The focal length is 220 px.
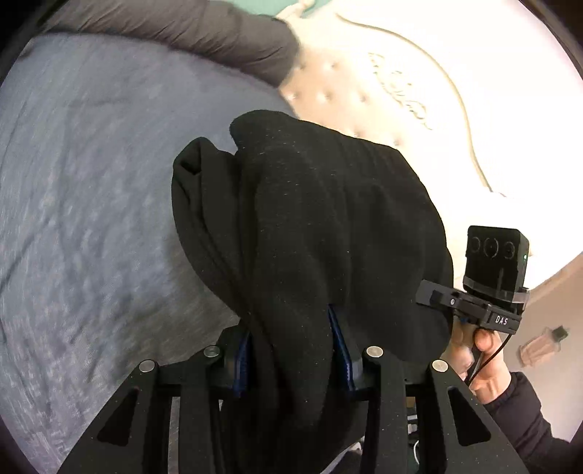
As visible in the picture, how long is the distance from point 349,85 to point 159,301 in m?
0.87

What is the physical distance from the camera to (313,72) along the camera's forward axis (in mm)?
695

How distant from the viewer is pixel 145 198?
0.800 feet

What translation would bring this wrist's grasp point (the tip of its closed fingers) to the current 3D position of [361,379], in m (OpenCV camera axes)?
(0.023, 0.010, -0.068)

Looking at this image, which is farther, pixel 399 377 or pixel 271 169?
pixel 271 169

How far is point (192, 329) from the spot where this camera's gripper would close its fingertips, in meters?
0.16

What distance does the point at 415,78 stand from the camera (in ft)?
1.69

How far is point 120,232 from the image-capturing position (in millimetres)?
203

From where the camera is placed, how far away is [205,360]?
6.6 cm

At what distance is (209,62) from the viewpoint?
1.701ft

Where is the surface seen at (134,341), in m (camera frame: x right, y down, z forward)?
(-0.163, 0.098, 0.171)

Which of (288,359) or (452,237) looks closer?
(288,359)

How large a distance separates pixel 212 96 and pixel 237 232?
0.55m

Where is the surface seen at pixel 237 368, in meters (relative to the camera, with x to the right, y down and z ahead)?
(-0.019, 0.042, 0.066)

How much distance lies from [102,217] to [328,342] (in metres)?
0.27

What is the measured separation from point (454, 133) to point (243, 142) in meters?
0.73

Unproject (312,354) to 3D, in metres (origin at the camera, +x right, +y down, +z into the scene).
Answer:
(0.008, 0.042, 0.079)

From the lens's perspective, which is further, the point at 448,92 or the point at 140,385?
the point at 448,92

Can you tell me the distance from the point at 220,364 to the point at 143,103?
0.46 meters

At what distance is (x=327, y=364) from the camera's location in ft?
0.25

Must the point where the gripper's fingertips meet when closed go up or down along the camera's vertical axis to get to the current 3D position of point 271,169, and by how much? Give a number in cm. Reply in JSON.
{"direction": "up", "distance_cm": 7.9}

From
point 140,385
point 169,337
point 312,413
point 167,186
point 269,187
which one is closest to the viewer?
point 140,385

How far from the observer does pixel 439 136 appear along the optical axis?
54.3 cm

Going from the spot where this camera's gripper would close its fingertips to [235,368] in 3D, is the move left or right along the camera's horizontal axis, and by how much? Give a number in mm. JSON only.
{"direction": "left", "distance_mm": 19}

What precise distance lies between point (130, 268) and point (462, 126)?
883 millimetres

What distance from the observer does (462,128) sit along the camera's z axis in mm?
486

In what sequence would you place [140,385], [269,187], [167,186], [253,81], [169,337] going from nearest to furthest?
[140,385] < [269,187] < [169,337] < [167,186] < [253,81]
